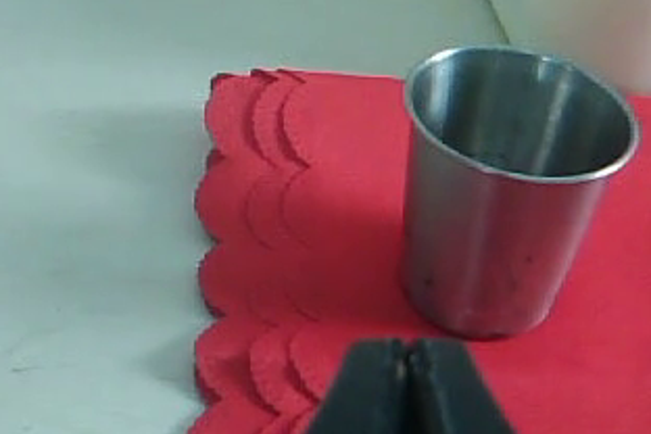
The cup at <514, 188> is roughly 6.3 cm across.
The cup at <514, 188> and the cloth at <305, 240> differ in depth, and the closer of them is the cup.
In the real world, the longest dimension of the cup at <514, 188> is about 9.6 cm.
